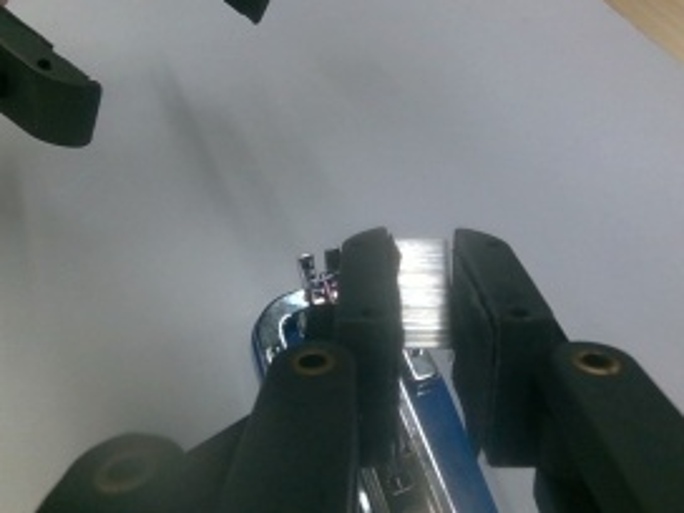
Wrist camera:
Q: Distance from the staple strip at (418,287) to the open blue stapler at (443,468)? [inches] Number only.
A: 3.3
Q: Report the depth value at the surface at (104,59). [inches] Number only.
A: 12.4
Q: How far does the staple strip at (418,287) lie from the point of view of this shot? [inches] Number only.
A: 3.6
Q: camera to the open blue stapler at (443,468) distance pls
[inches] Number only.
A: 6.1
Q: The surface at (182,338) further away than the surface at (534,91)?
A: no
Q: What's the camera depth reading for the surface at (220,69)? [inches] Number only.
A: 12.0
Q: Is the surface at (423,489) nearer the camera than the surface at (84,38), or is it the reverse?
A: surface at (423,489)
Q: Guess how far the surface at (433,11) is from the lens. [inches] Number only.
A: 13.2
